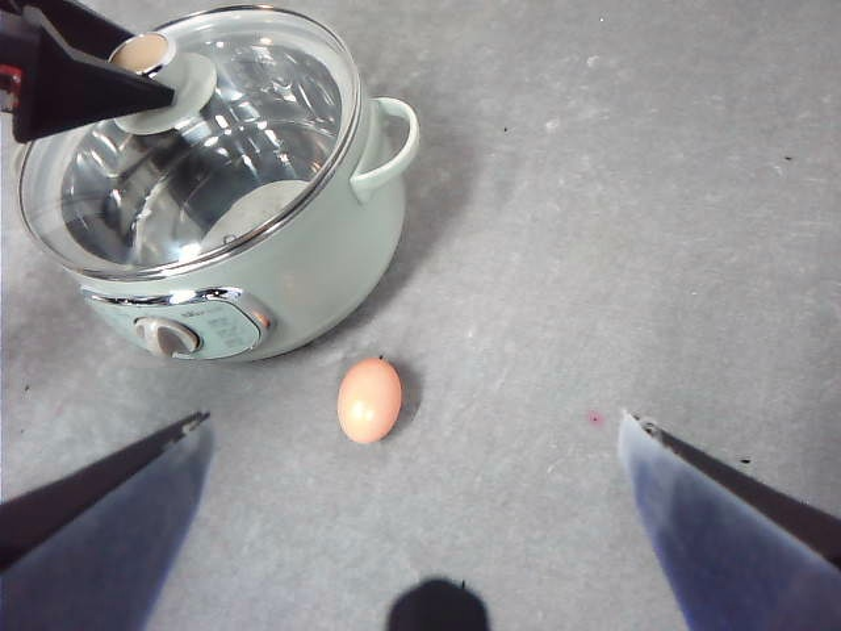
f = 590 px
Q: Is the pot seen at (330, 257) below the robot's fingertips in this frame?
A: No.
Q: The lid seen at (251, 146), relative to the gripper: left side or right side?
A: Left.
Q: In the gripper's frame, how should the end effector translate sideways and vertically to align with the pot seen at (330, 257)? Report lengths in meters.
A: Left 0.064 m, then down 0.031 m.
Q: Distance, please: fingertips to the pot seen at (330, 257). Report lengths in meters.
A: 0.262 m.
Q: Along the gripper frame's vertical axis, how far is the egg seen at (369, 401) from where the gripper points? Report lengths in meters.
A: Down 0.120 m.
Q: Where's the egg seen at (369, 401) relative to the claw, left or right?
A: Left.
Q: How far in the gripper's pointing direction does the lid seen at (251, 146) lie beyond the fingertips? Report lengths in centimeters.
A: 38.3 cm.
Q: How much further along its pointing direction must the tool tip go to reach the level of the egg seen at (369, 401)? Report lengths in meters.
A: 0.223 m.
